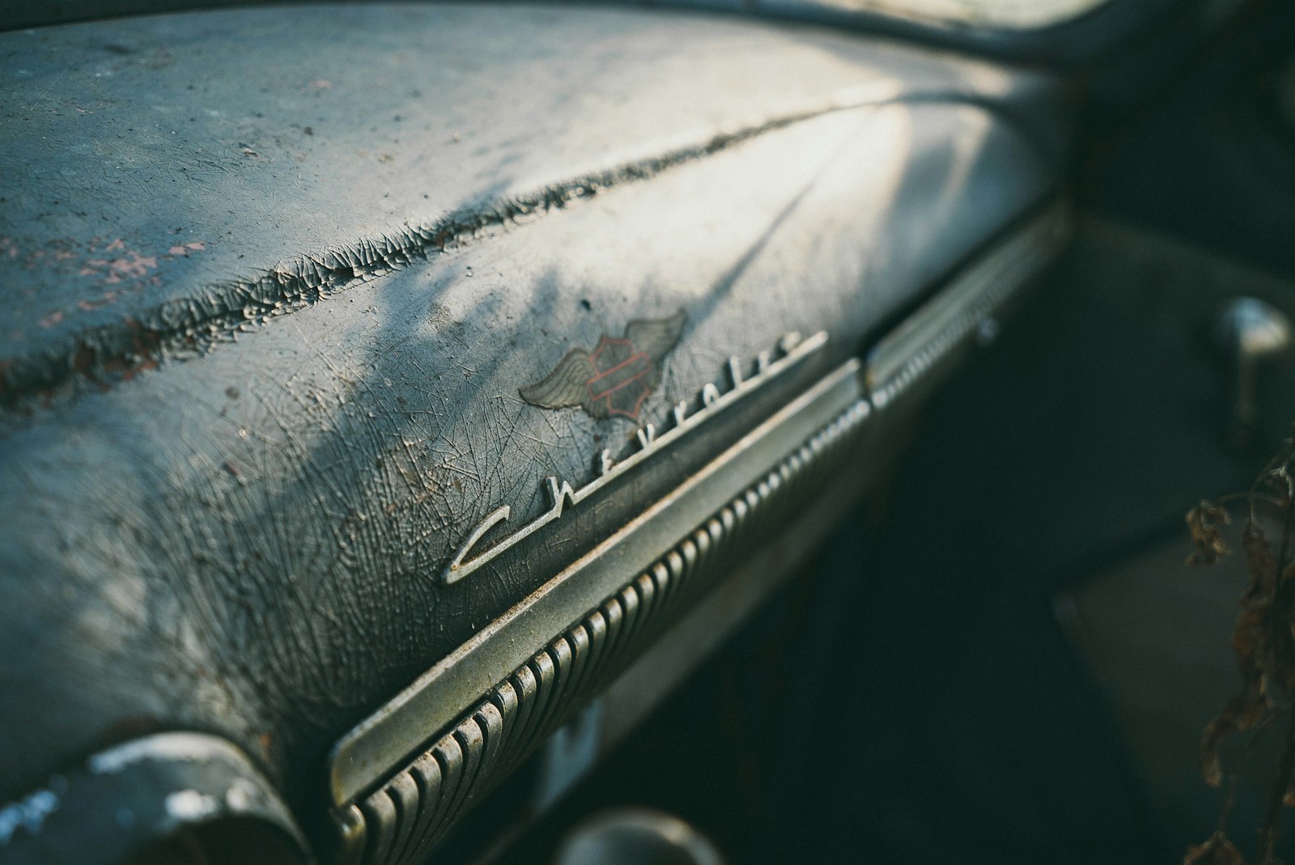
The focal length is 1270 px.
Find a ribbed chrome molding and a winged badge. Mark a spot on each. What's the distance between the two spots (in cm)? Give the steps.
Ribbed chrome molding: at (964, 307), depth ≈ 78.4 cm
Winged badge: at (610, 371), depth ≈ 49.9 cm
Offset in the image plane ≈ 21.7 cm
Depth offset = 78.4 - 49.9 = 28.5 cm
Distance = √(offset in the image plane² + depth offset²) = √(21.7² + 28.5²) = 35.8 cm
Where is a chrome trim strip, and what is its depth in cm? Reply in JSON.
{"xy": [573, 593], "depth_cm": 47.5}
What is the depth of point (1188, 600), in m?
0.942
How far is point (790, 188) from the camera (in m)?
0.628
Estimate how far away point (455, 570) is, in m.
0.430
